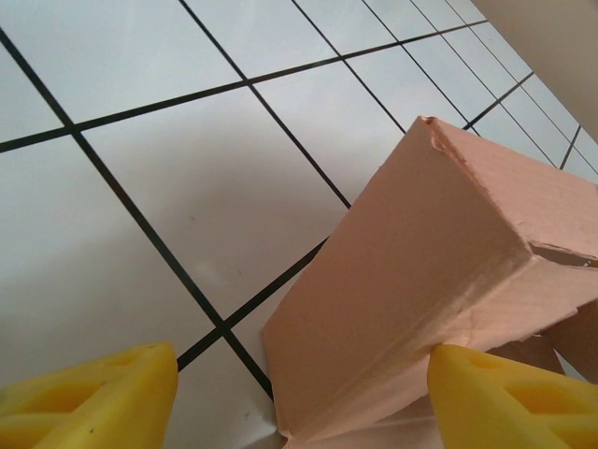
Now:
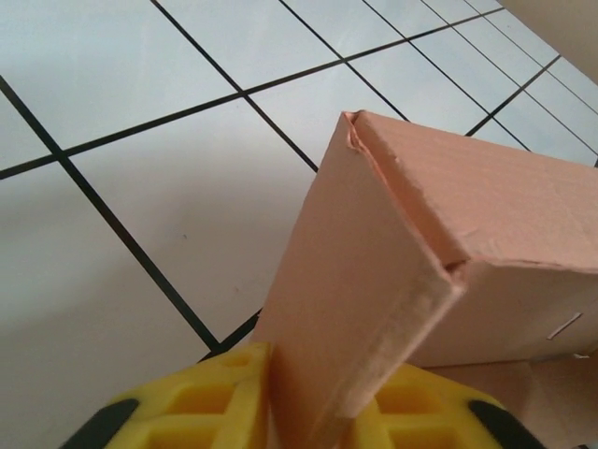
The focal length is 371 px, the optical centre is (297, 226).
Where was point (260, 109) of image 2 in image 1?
[263, 100]
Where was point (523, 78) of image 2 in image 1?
[500, 91]
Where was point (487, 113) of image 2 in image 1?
[467, 122]
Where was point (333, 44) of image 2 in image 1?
[331, 39]
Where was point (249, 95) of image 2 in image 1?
[254, 85]
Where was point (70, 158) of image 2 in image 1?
[82, 133]
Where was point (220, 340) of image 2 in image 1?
[224, 316]
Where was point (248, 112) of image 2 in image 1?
[252, 102]
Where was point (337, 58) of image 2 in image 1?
[335, 55]
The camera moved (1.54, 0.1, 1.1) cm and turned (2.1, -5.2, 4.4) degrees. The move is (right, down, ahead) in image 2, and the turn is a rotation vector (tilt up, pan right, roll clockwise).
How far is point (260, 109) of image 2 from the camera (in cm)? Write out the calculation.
In image 1: (263, 100)
Lens distortion: small
Without the rotation = (263, 100) rotated by (-2.1, 5.2, -4.4) degrees = (288, 117)
Shift in x = 288 - 260 = 28 px
Pixels from centre = 288 - 297 = -9 px
Depth = (focal length * move right - pixels from centre * move ahead) / shift = (371 * 1.54 - (-9) * 1.1) / 28 = (571.34 - (-9.9)) / 28 = 581.24 / 28 = 20.8 cm
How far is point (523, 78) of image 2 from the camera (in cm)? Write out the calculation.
In image 1: (500, 91)
Lens distortion: small
Without the rotation = (500, 91) rotated by (-2.1, 5.2, -4.4) degrees = (532, 82)
Shift in x = 532 - 523 = 9 px, too small to triangulate
Depth by eye ~ 39.2 cm
